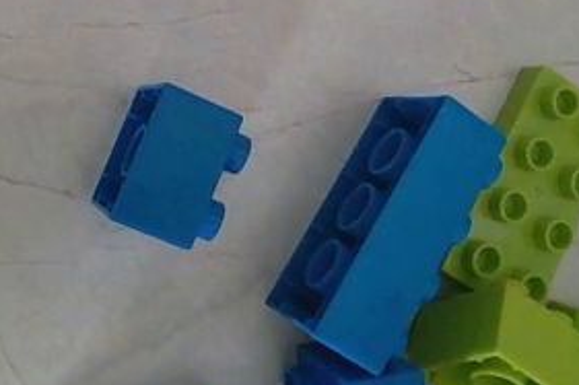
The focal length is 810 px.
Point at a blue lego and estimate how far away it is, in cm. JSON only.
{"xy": [361, 276], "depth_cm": 18.2}
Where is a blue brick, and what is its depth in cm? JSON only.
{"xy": [178, 143], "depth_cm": 17.3}
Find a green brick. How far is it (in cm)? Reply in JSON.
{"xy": [561, 138], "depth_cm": 22.1}
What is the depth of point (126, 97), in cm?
20.2
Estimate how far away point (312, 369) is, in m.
0.20
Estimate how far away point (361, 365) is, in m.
0.18
